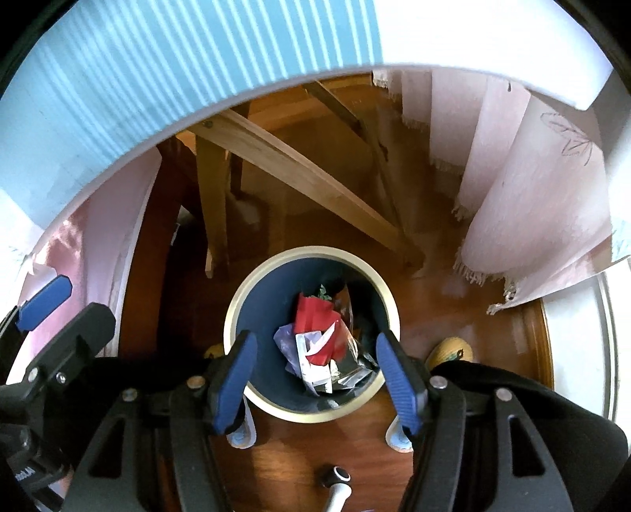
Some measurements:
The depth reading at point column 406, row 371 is 9 centimetres.
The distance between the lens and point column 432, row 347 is 44 centimetres.
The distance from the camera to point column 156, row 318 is 47 centimetres.
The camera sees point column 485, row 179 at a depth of 35 centimetres.
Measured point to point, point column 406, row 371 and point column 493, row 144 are 41 centimetres apart.
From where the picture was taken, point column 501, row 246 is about 30 centimetres away.
